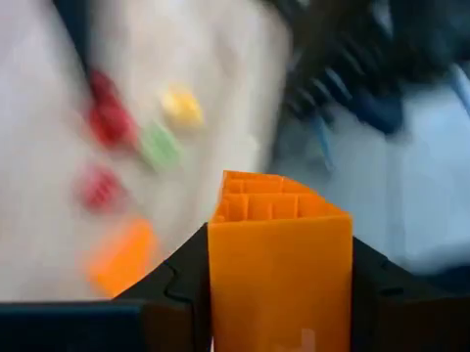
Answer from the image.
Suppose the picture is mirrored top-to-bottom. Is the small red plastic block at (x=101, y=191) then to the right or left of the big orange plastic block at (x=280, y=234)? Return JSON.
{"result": "left"}
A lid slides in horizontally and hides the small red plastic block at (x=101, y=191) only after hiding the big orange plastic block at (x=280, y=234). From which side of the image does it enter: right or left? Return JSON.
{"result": "right"}
